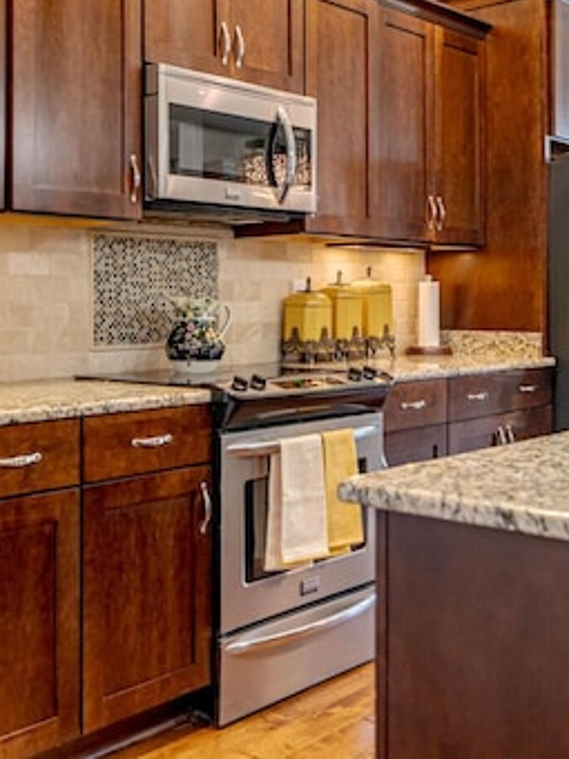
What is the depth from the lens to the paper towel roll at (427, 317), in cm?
442.6
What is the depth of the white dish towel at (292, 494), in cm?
283.8
